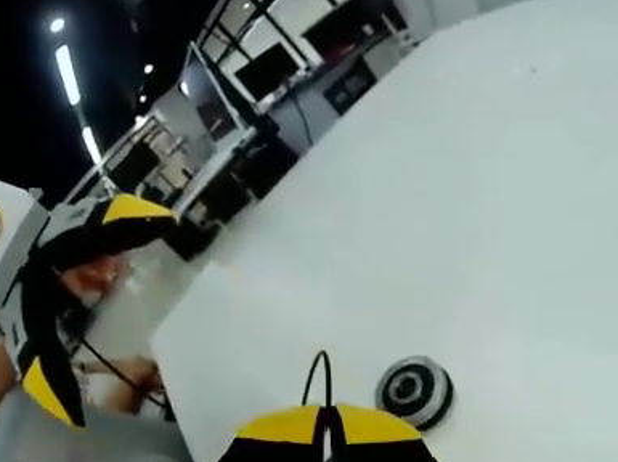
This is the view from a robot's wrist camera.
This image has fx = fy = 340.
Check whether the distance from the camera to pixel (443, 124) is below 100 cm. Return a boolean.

True

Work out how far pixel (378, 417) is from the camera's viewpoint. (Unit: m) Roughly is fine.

Pixel (378, 417) sits about 0.09 m away.

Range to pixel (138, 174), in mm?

I'd say 3379 mm.

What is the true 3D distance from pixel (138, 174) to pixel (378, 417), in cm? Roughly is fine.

They're about 386 cm apart.

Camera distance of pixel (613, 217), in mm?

Maybe 150 mm.

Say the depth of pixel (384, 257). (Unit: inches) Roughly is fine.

Looks like 11 in.

